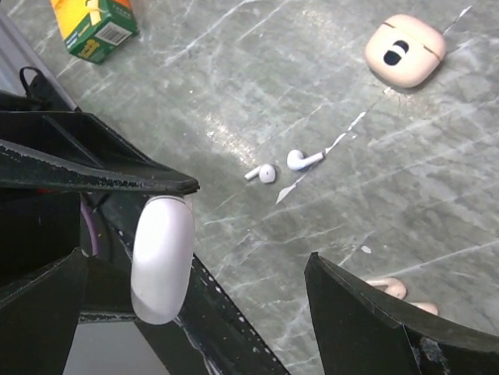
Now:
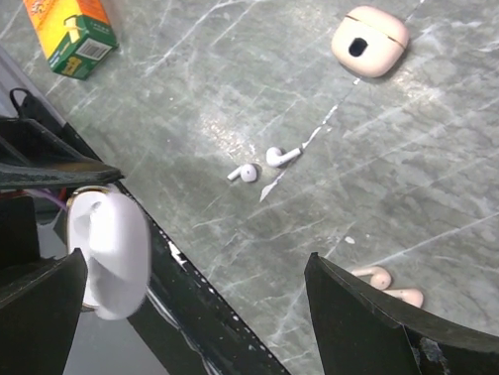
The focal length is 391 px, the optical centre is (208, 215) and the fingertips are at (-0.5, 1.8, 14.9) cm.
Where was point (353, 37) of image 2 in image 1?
[389, 44]
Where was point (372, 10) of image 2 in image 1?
[410, 19]
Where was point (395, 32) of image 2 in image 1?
[433, 43]
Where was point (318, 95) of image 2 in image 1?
[345, 101]
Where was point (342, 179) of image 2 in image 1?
[363, 187]
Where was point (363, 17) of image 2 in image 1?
[401, 25]
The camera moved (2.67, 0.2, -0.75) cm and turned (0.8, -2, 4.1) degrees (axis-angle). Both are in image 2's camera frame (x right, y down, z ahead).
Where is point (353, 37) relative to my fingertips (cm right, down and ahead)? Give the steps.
In image 1: (389, 44)
Lens distortion: small
Without the rotation = (389, 44) rotated by (-0.8, 2, -4.1) degrees = (392, 35)
Disparity in x = 392 - 353 = 39 px
Pixels from centre = 392 - 208 = 184 px
Depth = (focal length × move right - pixels from centre × move ahead) / disparity = (391 × 2.67 - 184 × (-0.75)) / 39 = (1043.97 - (-138)) / 39 = 1181.97 / 39 = 30.3 cm
Right of the camera ≈ 11.4 cm
Down from the camera ≈ -13.9 cm
Offset = (right, down, depth) - fingertips = (11.4, -13.9, 30.3) - (-0.5, 1.8, 14.9) = (11.9, -15.7, 15.4) cm
Between the fingers? no
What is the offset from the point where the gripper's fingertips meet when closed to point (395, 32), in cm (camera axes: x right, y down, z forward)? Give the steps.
In image 1: (433, 43)
Lens distortion: small
Without the rotation = (433, 43) rotated by (-0.8, 2, -4.1) degrees = (437, 30)
Disparity in x = 437 - 395 = 42 px
Pixels from centre = 437 - 208 = 229 px
Depth = (focal length × move right - pixels from centre × move ahead) / disparity = (391 × 2.67 - 229 × (-0.75)) / 42 = (1043.97 - (-171.75)) / 42 = 1215.72 / 42 = 28.9 cm
Right of the camera ≈ 14.0 cm
Down from the camera ≈ -13.6 cm
Offset = (right, down, depth) - fingertips = (14.0, -13.6, 28.9) - (-0.5, 1.8, 14.9) = (14.5, -15.4, 14.0) cm
Between the fingers? no
